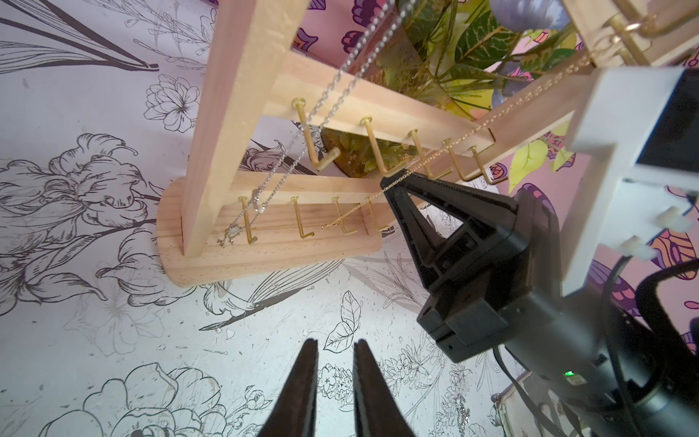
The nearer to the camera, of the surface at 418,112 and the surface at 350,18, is the surface at 418,112.
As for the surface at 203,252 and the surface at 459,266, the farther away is the surface at 203,252.
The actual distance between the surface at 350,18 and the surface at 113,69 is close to thirty-two centimetres.
